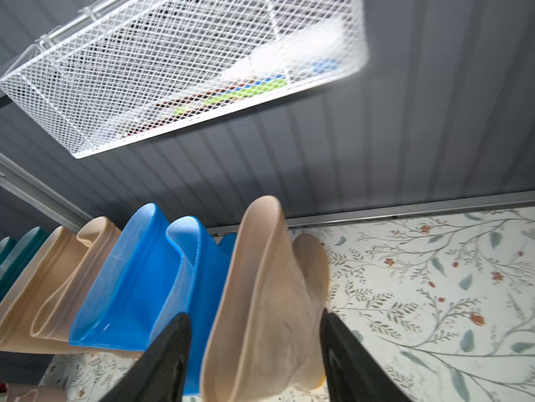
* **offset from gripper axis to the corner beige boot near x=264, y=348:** Right: 0.5 centimeters / down: 9.7 centimeters
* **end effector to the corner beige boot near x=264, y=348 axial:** 5.1 centimeters
